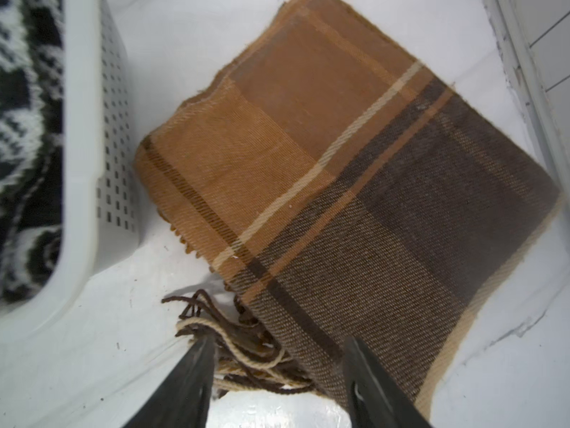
Can you tell me how I should move the hand, sideways, vertically and forward or back, to get to the folded brown plaid scarf at [352, 167]?
Answer: To touch the folded brown plaid scarf at [352, 167], the robot must shift its gripper 2.1 in right, 1.4 in up and 4.5 in forward.
